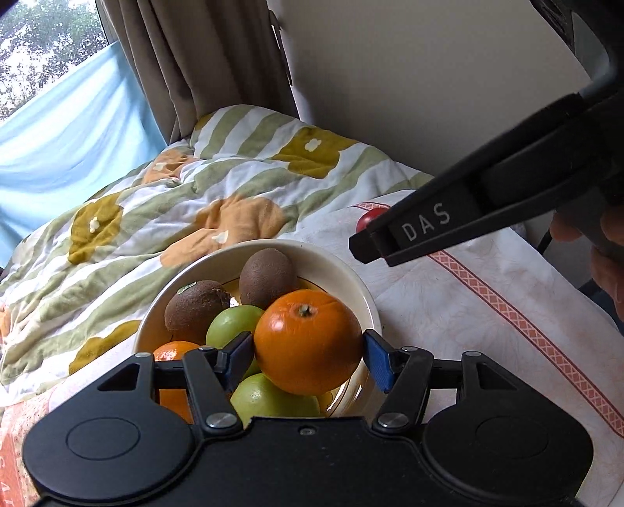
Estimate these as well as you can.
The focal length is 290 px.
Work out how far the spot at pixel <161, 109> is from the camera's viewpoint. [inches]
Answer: Roughly 36.5 inches.
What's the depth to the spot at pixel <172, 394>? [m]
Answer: About 0.158 metres from the camera.
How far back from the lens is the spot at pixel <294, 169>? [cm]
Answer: It's roughly 73.2 centimetres from the lens.
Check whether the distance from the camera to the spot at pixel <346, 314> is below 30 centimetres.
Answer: Yes.
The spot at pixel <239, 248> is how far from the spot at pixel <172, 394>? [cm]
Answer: Around 14.6 centimetres, point to point.
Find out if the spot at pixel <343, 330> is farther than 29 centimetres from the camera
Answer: No.
